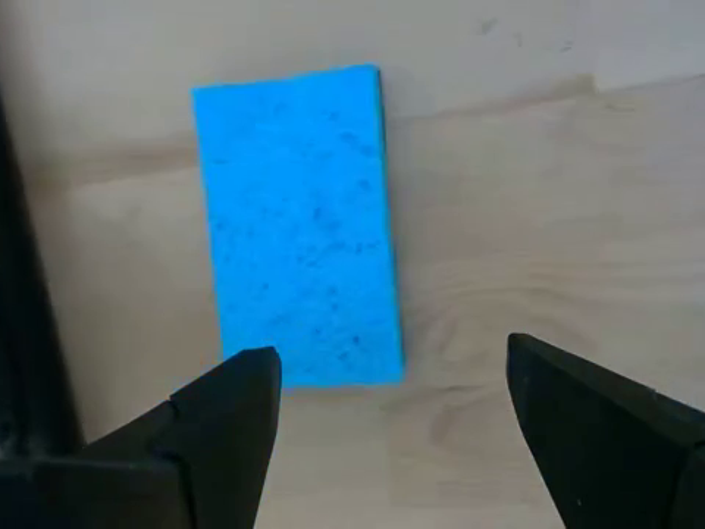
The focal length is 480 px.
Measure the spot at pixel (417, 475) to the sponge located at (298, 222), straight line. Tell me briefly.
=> They're about 10.8cm apart.
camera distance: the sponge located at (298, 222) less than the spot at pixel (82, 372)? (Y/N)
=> Y.
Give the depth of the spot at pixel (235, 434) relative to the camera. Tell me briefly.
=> Maybe 7.6cm.
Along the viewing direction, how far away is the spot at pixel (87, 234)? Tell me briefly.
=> It's about 18.7cm away.
